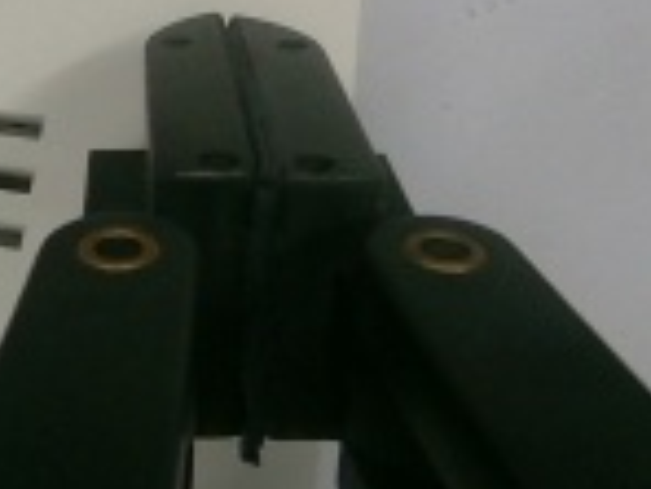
sensor-to-point at (85,156) distance: 11.0 cm
the point at (248,464) depth: 9.5 cm
depth of the point at (274,425): 8.8 cm
the point at (129,381) depth value: 6.3 cm
which farther the point at (477,204) or the point at (336,204): the point at (477,204)
measured depth of the point at (354,455): 8.8 cm
spatial distance the point at (336,204) to the point at (85,156): 4.0 cm
